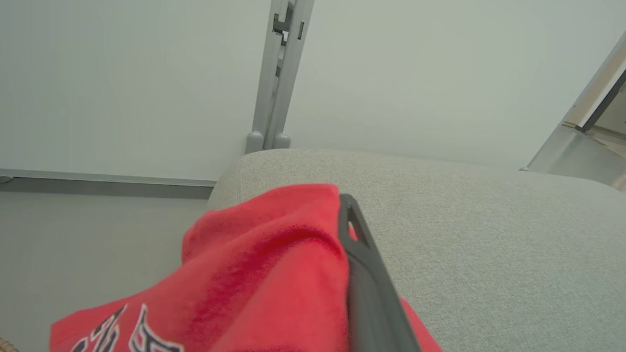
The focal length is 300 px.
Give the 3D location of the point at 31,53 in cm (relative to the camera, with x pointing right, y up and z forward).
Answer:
(-51.6, 22.6, 53.9)

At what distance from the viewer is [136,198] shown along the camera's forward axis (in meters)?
0.763

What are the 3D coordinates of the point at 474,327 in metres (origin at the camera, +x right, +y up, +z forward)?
(0.152, -0.143, 0.270)

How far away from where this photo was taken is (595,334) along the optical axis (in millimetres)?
297

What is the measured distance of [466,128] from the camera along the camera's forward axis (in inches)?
35.91

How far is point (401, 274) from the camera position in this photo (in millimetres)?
301

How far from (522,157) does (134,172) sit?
4.135ft

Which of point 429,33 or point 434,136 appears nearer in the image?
point 429,33

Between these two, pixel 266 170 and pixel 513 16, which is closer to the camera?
pixel 266 170

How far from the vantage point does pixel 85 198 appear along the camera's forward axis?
0.717m

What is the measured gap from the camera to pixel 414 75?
761mm

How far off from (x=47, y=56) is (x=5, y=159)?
26.8 centimetres

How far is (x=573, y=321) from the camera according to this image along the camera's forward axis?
30.5 cm

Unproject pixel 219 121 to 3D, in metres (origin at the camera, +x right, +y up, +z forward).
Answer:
(-0.220, 0.129, 0.707)

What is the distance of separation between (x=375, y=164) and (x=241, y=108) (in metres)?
0.368

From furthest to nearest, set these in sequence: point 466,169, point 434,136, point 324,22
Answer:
1. point 434,136
2. point 324,22
3. point 466,169

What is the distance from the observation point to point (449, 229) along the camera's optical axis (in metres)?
0.386

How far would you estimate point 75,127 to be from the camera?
0.635 metres

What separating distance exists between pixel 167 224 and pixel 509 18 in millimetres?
999

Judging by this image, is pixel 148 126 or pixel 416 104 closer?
pixel 148 126

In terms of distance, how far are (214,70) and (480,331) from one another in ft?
2.102

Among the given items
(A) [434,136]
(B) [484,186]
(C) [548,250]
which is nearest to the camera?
(C) [548,250]

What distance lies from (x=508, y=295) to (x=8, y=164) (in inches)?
37.51
